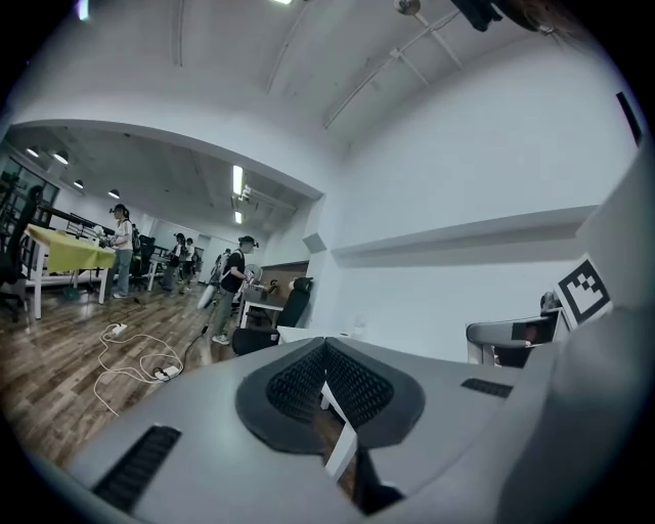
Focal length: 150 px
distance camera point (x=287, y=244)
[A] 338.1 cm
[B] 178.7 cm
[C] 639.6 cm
[A]
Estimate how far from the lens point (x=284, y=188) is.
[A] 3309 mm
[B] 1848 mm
[A]
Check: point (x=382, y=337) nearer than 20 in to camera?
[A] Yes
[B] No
[B]
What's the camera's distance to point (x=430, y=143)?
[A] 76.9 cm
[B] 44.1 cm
[A]
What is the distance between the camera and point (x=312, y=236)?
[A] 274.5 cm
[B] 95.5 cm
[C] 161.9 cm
[C]
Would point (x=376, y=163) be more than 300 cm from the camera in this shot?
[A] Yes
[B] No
[B]
